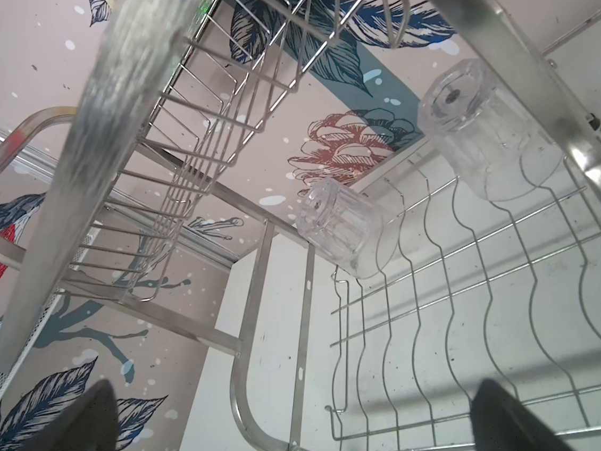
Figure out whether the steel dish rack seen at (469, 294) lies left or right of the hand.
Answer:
For the steel dish rack seen at (469, 294), it's right.
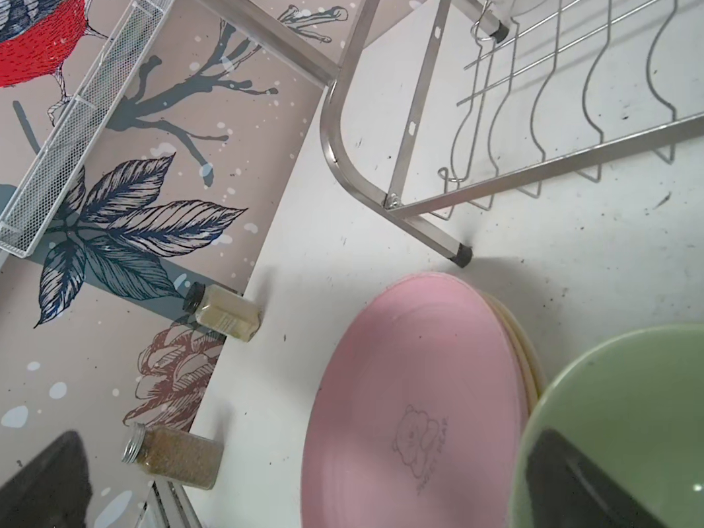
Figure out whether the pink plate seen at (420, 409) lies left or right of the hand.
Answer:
For the pink plate seen at (420, 409), it's right.
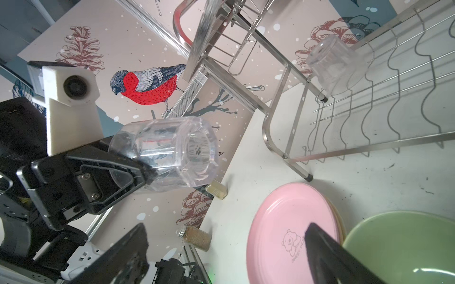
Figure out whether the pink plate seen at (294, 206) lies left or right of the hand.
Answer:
For the pink plate seen at (294, 206), it's right.
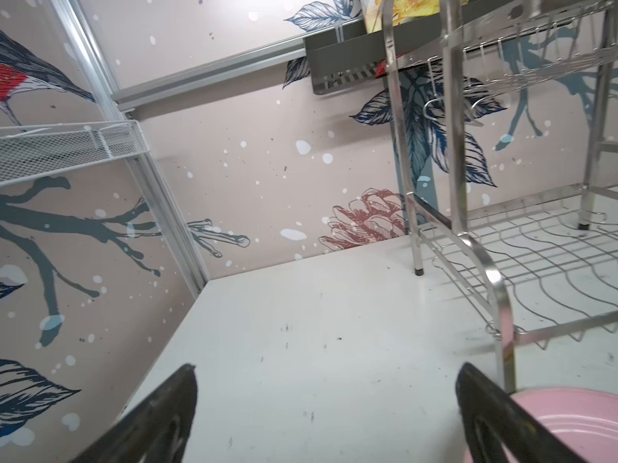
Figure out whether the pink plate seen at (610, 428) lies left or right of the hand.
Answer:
For the pink plate seen at (610, 428), it's right.
